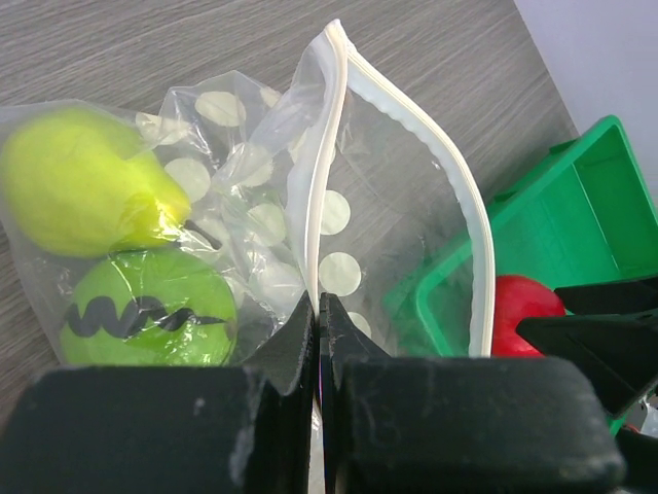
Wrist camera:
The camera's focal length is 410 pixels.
The pear at pixel (x=83, y=196) — depth?
A. 20 centimetres
B. 48 centimetres
C. 31 centimetres
D. 13 centimetres
-> A
The zip-top bag at pixel (x=392, y=205) — depth?
A. 9 centimetres
B. 36 centimetres
C. 75 centimetres
D. 18 centimetres
-> B
Point (x=157, y=298) — depth?
A. 22 centimetres
B. 104 centimetres
C. 47 centimetres
-> A
Point (x=365, y=282) — depth?
A. 23 centimetres
B. 16 centimetres
C. 48 centimetres
D. 33 centimetres
-> D
